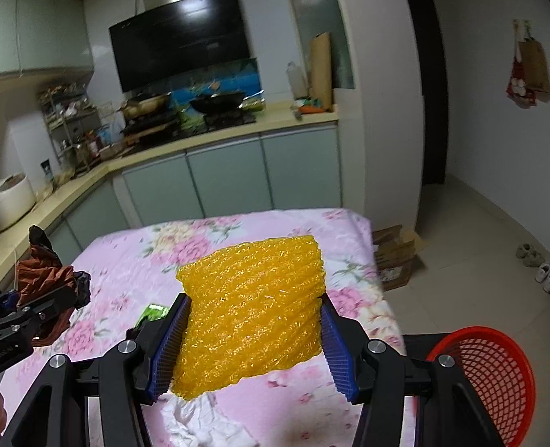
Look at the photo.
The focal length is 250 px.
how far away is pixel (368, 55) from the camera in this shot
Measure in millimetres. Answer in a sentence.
The range from the camera to pixel (368, 55) is 751mm.
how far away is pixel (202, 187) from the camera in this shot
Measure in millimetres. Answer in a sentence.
The range from the camera to pixel (202, 187) is 1217mm.
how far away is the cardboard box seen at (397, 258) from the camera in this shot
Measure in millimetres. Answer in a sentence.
The range from the camera to the cardboard box seen at (397, 258) is 1046mm.
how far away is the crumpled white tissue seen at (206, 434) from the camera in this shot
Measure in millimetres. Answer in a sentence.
The range from the camera to the crumpled white tissue seen at (206, 434) is 172mm.
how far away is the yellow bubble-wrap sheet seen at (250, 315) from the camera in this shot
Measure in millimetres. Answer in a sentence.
The range from the camera to the yellow bubble-wrap sheet seen at (250, 315) is 97mm.
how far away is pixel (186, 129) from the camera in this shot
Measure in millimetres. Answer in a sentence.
The range from the camera to pixel (186, 129) is 1338mm.
